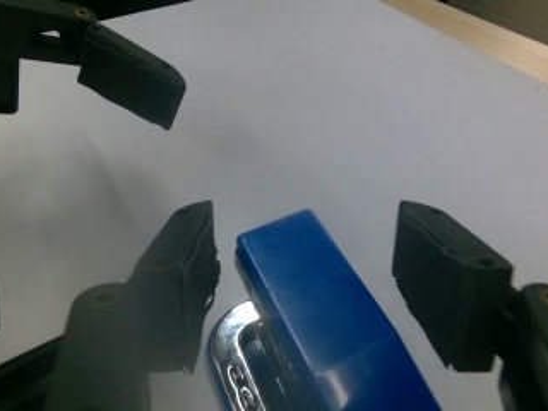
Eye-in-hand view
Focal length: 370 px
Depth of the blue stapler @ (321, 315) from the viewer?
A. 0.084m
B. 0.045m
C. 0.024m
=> A
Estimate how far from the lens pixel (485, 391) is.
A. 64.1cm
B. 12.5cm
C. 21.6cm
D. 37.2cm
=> B
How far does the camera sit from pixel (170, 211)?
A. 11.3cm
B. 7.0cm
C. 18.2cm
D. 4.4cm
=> C
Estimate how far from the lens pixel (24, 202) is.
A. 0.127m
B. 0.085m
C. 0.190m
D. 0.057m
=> C
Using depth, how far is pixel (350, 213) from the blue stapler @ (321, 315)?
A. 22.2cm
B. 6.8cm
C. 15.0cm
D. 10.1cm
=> D
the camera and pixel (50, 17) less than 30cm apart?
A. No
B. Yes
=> B
